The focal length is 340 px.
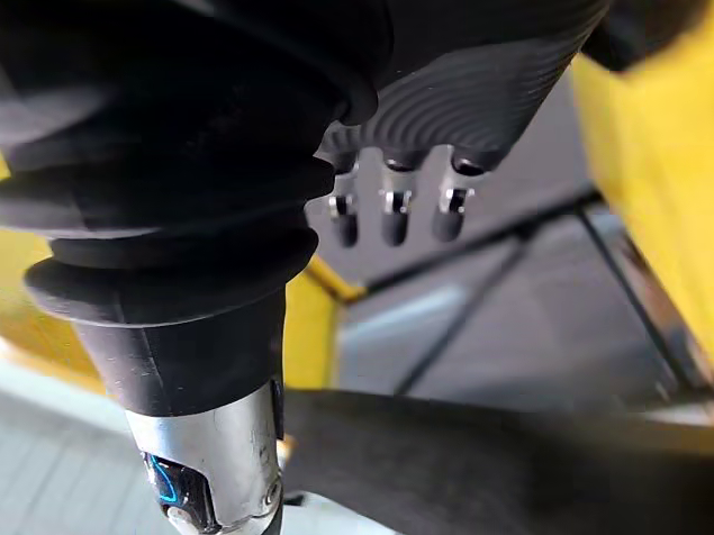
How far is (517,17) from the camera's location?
0.075 meters

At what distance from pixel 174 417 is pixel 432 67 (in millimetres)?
103

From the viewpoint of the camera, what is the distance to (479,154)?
0.418 ft

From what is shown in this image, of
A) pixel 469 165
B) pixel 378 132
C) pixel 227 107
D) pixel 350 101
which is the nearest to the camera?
pixel 227 107

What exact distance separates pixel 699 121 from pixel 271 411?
1.008 feet

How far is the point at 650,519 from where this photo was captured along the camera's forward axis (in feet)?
0.513

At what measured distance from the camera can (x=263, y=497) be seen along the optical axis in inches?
3.82

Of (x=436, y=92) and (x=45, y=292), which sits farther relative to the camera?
(x=436, y=92)

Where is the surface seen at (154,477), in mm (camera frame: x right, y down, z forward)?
(-53, 55, 84)

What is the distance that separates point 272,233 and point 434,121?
0.198ft

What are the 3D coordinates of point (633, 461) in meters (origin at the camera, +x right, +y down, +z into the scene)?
(0.146, 0.103, 0.176)

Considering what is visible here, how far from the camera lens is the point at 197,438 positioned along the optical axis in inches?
3.16

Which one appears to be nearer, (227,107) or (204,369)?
(227,107)

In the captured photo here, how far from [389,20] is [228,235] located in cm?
5.1

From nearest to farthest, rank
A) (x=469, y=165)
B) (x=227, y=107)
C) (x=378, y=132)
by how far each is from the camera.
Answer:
1. (x=227, y=107)
2. (x=378, y=132)
3. (x=469, y=165)

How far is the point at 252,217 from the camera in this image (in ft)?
0.206

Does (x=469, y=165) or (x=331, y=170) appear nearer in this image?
(x=331, y=170)

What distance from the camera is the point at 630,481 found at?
170 millimetres

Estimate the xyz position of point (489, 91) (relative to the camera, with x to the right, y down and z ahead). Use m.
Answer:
(0.034, -0.045, 0.091)

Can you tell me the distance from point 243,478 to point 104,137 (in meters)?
0.087

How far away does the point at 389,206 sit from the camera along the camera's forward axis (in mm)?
192

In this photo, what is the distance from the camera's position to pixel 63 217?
49 mm

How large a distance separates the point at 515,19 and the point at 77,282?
10.0cm
